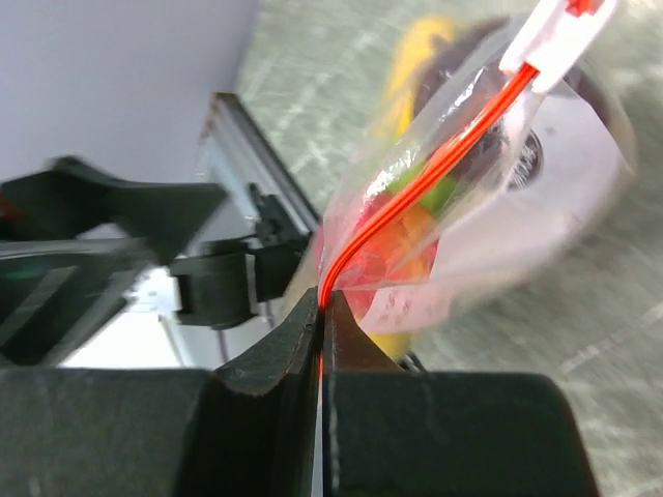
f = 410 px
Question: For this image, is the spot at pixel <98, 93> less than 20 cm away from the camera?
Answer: no

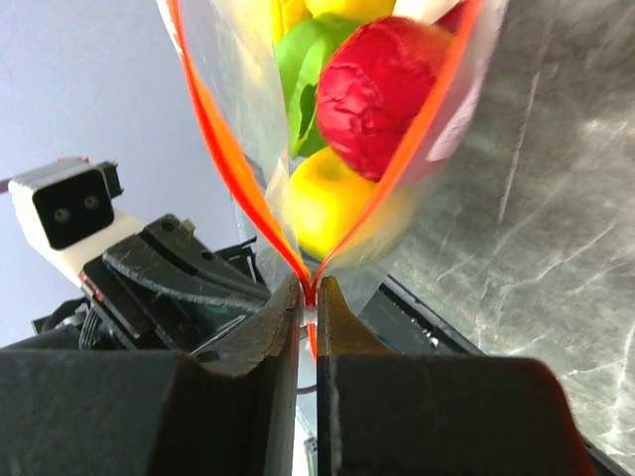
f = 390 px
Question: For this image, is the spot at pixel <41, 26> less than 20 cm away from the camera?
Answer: no

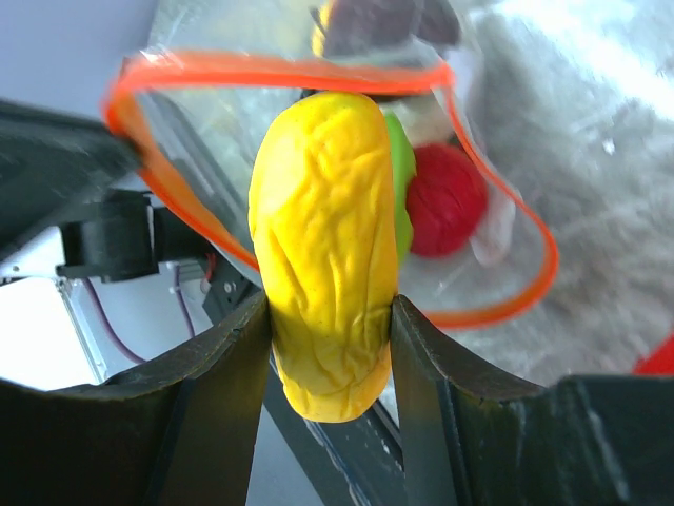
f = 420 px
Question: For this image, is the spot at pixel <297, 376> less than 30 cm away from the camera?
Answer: yes

